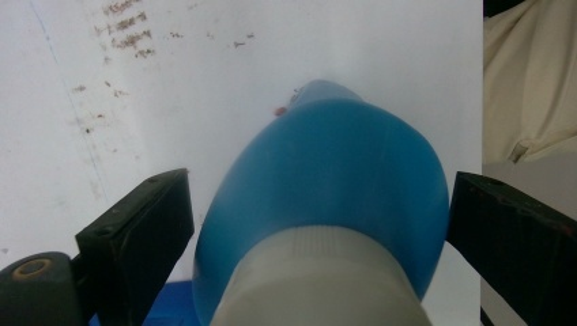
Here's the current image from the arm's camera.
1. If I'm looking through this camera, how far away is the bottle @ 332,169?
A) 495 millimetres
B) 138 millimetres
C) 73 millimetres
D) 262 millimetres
C) 73 millimetres
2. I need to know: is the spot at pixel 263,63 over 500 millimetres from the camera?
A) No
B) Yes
A) No
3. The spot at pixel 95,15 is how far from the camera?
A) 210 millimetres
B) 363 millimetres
A) 210 millimetres
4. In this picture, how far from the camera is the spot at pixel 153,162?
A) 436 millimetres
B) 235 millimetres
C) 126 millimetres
B) 235 millimetres
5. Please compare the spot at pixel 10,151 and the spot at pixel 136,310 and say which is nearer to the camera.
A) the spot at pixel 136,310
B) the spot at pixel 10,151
A) the spot at pixel 136,310
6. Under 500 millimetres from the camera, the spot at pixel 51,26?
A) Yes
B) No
A) Yes
